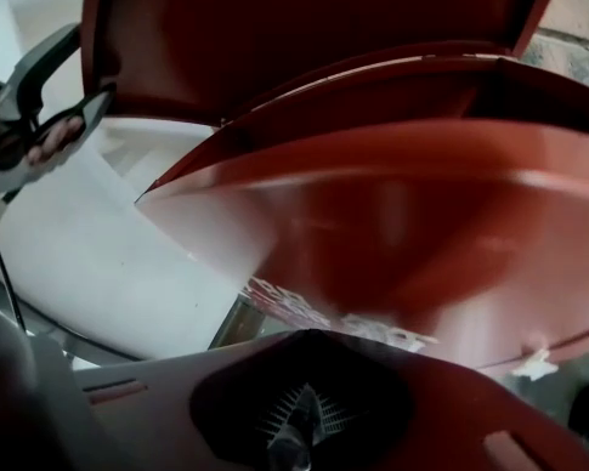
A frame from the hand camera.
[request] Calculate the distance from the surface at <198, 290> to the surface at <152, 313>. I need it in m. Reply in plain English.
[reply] A straight line from the surface at <198, 290> to the surface at <152, 313> would be 0.142 m long.
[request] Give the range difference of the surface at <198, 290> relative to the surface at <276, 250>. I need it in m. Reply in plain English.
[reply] The front-to-back separation from the surface at <276, 250> back to the surface at <198, 290> is 0.410 m.
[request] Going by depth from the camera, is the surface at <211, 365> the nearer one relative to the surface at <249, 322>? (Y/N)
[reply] Y
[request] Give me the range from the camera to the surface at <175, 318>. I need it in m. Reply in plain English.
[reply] The distance from the camera to the surface at <175, 318> is 0.443 m.
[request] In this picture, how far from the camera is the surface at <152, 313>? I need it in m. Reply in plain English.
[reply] The z-distance from the camera to the surface at <152, 313> is 0.394 m.
